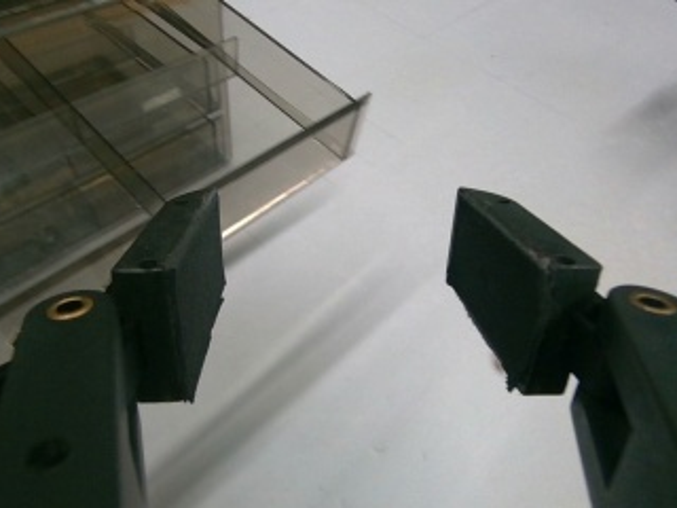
The spot at pixel <17, 229> and the spot at pixel <195, 100>: which is further from the camera? The spot at pixel <195, 100> is farther.
From the spot at pixel <195, 100>, how far is the spot at pixel <17, 229>? (in cm) Somewhere around 9.6cm.
depth check: the spot at pixel <104, 231> vs the spot at pixel <485, 473>, which is farther the spot at pixel <104, 231>
